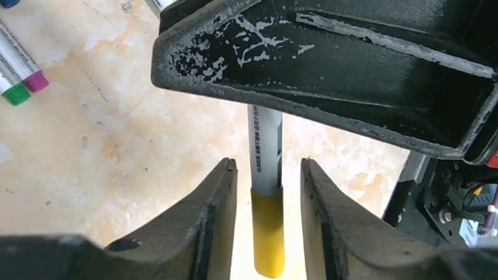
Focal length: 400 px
Edge to edge, how wide is the yellow cap at (265, 205)? Use a full sentence.
For the yellow cap at (265, 205), the width is 1.0 centimeters.

Which lies at the greater depth: the magenta cap at (37, 82) or the yellow cap at (265, 205)? Use a full sentence.
Between the magenta cap at (37, 82) and the yellow cap at (265, 205), the greater distance from the camera belongs to the magenta cap.

How far is the magenta cap at (37, 82) away from the yellow cap at (265, 205)? Use a full sentence.
The Euclidean distance from the magenta cap at (37, 82) to the yellow cap at (265, 205) measures 13.8 centimeters.

